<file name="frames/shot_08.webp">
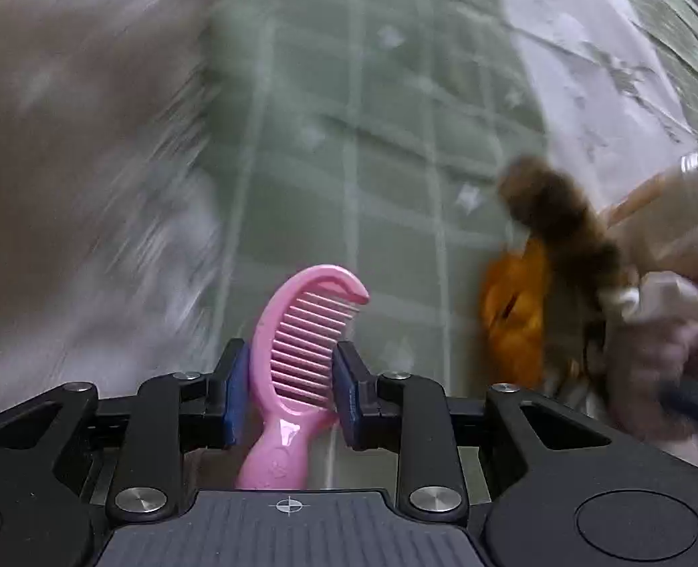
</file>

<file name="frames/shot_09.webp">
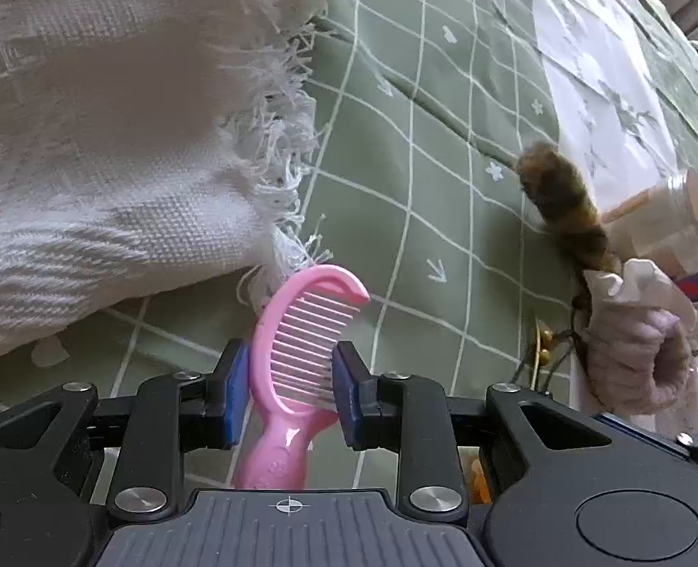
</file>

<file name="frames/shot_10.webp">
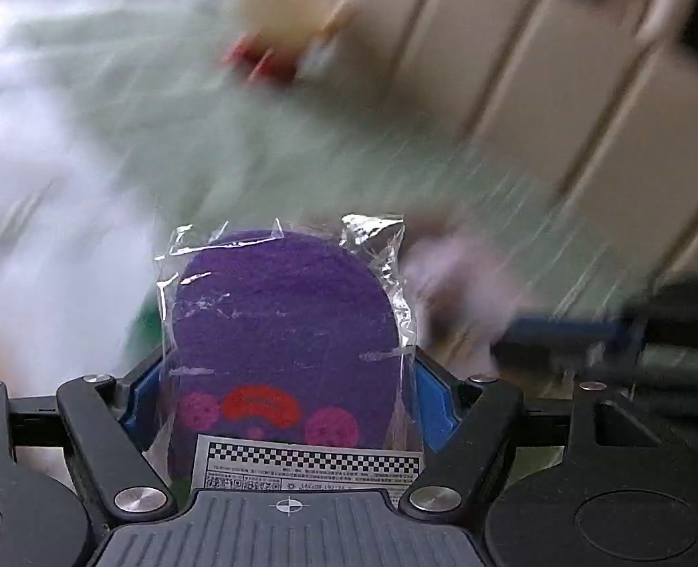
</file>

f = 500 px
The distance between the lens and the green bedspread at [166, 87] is 69.6 cm.
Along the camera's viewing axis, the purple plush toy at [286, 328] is 12.9 cm out.
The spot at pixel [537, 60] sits 68.2 cm from the camera.
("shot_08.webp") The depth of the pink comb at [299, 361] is 14.5 cm.
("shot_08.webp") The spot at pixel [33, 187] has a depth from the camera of 11.6 cm.
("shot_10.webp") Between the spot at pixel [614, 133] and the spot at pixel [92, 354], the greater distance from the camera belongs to the spot at pixel [614, 133].
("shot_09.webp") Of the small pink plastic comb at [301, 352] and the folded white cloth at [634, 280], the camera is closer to the small pink plastic comb.
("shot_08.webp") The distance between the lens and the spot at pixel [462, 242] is 25.1 cm.
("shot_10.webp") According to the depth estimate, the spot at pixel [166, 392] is 11.5 cm from the camera.
